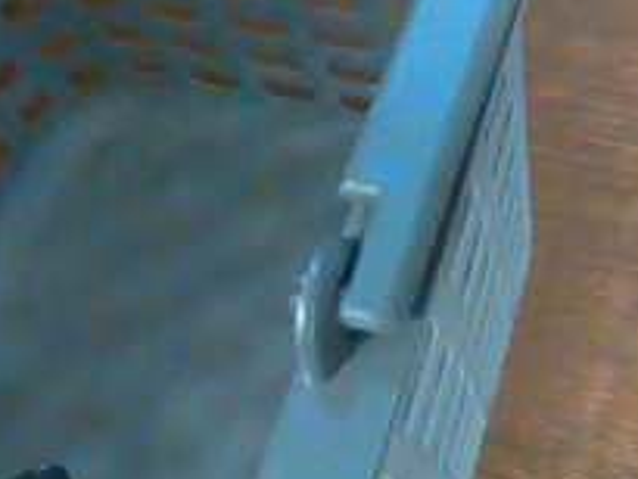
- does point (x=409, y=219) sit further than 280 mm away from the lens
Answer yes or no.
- no
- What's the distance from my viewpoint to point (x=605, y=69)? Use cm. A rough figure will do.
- around 46 cm
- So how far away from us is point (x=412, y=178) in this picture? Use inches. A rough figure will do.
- around 6 in
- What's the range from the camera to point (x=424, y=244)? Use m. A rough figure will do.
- around 0.15 m
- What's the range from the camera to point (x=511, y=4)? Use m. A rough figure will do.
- around 0.17 m
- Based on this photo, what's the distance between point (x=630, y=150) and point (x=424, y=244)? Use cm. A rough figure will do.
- around 32 cm
